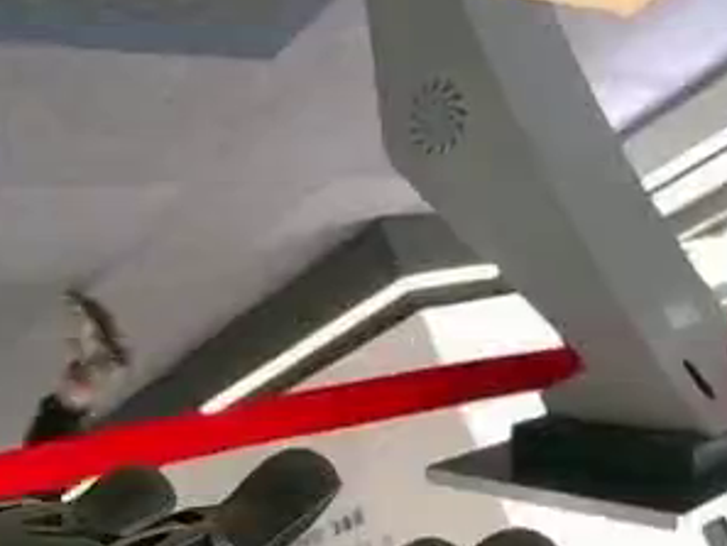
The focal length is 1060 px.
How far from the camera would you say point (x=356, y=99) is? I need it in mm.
2524

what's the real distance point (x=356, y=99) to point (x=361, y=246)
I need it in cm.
108.1

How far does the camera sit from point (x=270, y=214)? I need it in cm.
304.3

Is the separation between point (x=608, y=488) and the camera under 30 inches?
nope

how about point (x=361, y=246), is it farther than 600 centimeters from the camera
nope

